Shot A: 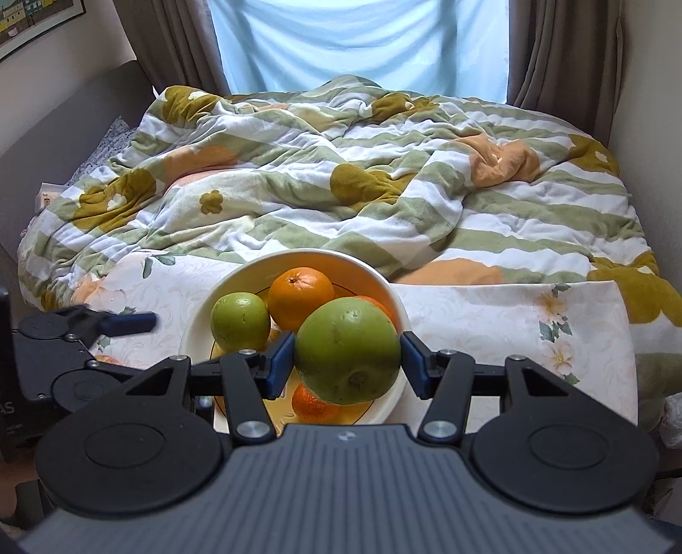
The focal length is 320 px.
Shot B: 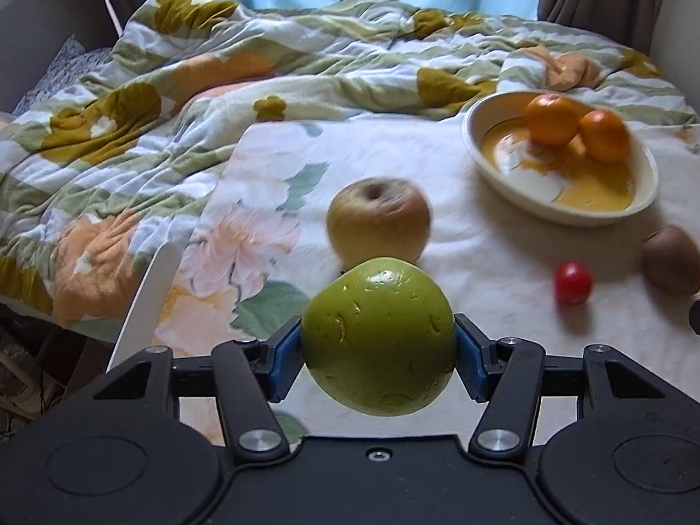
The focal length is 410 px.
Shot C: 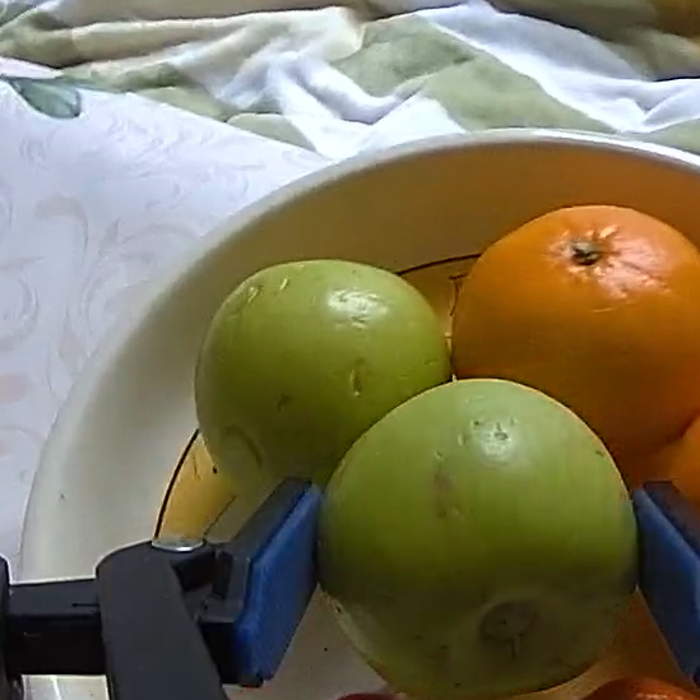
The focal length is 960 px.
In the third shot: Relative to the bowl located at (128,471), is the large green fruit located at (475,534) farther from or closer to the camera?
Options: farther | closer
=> closer
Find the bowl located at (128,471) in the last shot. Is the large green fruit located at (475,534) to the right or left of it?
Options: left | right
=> right
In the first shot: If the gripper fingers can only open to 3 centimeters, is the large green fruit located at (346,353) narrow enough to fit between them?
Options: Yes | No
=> No
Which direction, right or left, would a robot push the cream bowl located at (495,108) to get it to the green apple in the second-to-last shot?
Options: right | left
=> left
